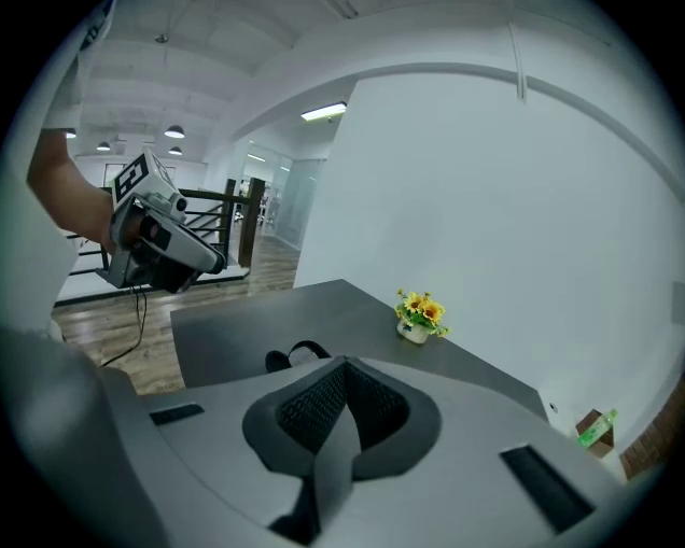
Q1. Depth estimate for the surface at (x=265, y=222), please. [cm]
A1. I'd estimate 419.4 cm.

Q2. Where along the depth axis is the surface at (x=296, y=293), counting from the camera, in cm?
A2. 63.5 cm from the camera.

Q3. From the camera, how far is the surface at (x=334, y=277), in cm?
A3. Close to 98.2 cm.

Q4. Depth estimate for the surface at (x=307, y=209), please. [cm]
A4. It's 358.8 cm away.

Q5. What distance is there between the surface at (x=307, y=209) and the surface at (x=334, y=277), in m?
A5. Estimated: 3.107 m.

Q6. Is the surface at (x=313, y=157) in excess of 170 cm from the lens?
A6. yes

